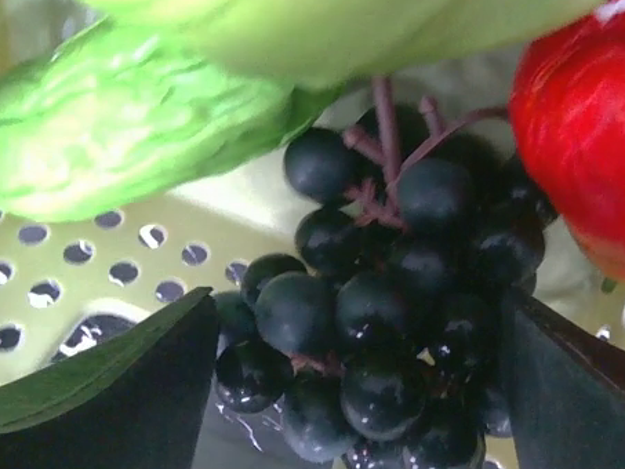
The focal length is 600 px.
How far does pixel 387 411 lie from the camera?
0.116 meters

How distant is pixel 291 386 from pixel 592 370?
66 millimetres

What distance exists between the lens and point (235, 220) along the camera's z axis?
202mm

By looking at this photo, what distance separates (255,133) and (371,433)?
0.068 meters

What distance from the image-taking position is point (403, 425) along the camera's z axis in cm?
11.9

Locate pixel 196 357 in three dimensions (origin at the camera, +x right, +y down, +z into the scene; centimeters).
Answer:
(-2.5, 2.7, 13.3)

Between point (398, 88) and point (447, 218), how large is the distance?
36mm

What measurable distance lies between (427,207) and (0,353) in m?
0.122

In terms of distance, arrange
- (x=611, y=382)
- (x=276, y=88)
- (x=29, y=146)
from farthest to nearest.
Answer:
(x=29, y=146)
(x=276, y=88)
(x=611, y=382)

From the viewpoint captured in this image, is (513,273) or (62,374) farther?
(513,273)

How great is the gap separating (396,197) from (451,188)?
0.013 m

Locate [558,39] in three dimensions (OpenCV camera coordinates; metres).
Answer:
(0.039, -0.031, 0.092)

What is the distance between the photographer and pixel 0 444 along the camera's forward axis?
6.4 centimetres

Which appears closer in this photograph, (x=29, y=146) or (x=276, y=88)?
(x=276, y=88)

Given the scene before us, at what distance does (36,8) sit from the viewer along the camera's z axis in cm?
17.2

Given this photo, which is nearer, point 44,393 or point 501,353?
point 44,393

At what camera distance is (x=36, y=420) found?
0.073m

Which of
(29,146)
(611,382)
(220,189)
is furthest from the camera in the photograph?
(220,189)

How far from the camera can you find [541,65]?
0.094 metres

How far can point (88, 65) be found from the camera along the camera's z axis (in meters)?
0.134

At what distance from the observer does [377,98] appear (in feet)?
0.450

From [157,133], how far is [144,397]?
0.059 meters

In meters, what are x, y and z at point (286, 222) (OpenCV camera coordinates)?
(-0.008, -0.004, 0.195)
